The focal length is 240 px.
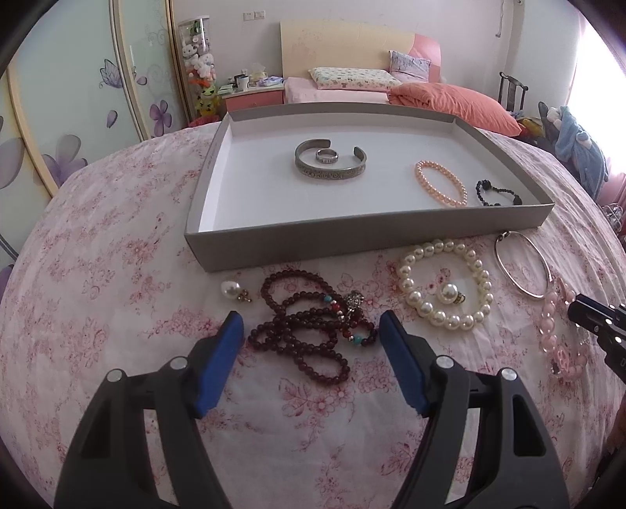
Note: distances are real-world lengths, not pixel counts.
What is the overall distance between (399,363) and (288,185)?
0.159m

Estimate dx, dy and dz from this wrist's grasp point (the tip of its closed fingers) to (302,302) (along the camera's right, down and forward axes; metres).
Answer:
(-0.005, -0.009, 0.001)

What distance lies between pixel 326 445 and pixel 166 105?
199.8 centimetres

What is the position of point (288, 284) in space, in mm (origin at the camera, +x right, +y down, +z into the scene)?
(-14, 17, 138)

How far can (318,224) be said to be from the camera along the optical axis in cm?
12.2

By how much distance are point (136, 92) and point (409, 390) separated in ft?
5.347

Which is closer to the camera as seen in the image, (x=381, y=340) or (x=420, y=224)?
(x=381, y=340)

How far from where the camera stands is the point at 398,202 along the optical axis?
182 millimetres

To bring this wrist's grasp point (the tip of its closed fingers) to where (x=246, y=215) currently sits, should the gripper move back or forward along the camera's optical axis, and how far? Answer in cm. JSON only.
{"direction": "forward", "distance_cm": 4.1}

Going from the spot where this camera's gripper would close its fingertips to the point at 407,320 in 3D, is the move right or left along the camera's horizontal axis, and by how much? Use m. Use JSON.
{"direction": "right", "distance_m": 0.053}

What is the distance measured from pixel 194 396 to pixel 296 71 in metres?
2.158

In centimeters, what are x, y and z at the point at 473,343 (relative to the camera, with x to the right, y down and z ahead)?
(9.4, 5.1, 11.1)

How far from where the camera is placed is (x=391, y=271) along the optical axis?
144mm

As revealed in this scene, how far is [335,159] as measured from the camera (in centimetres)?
21.4

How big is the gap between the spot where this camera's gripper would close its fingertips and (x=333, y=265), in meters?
0.035

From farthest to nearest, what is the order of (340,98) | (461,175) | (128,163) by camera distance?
1. (340,98)
2. (128,163)
3. (461,175)

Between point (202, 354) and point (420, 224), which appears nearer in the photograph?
point (202, 354)

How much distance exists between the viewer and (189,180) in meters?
0.206

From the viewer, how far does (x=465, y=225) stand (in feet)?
0.473

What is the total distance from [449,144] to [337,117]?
15.7 cm

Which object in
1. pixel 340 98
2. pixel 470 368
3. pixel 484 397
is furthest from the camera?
pixel 340 98

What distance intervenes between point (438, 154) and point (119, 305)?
0.342 m

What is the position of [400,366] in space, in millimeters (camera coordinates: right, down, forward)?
(35, 44, 84)

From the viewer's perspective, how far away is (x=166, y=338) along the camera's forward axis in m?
0.114

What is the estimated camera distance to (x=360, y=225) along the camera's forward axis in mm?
127

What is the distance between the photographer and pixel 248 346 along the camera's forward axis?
115 millimetres

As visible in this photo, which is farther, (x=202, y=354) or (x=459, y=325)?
(x=459, y=325)
